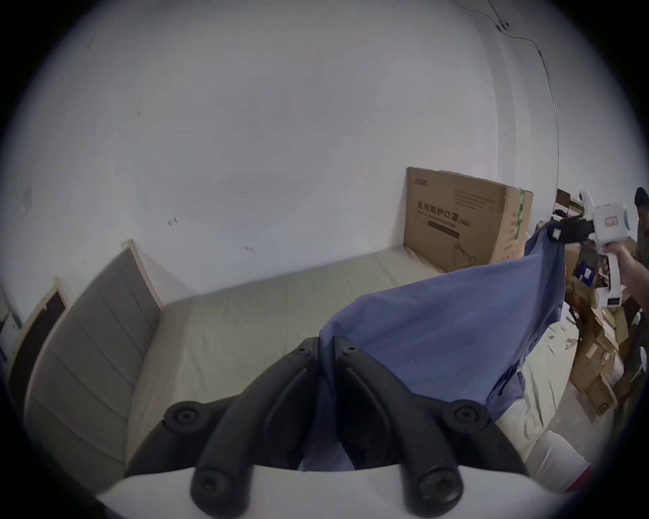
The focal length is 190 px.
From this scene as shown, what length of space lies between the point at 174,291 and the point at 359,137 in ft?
4.018

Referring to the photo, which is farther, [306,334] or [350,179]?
[350,179]

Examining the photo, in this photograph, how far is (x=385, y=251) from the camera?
1.123 metres

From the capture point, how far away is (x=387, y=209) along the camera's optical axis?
1052mm

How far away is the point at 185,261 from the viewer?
767mm

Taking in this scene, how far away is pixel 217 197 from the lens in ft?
2.351

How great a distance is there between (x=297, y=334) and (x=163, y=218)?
76.6cm

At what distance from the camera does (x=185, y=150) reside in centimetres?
57.2

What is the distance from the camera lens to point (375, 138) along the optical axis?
834 millimetres

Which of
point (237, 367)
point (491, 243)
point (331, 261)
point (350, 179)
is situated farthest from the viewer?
point (331, 261)

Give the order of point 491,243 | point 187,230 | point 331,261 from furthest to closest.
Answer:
point 331,261
point 187,230
point 491,243

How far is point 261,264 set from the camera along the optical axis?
924mm

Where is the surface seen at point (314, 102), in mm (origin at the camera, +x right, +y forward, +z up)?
(-44, 665, 703)

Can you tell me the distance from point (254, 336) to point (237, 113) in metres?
0.882

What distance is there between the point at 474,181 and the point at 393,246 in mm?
650

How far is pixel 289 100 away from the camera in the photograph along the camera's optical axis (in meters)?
0.630

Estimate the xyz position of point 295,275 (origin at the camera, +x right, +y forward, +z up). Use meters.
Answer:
(-0.144, 0.949, -0.077)

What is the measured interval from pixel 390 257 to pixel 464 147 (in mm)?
1091

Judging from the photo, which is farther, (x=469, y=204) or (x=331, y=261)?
(x=331, y=261)

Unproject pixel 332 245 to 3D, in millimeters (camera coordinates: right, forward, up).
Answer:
(41, 1021, 81)

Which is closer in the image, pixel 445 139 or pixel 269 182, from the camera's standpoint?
pixel 269 182

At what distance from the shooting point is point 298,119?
0.685 m

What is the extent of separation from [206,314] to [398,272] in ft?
3.026
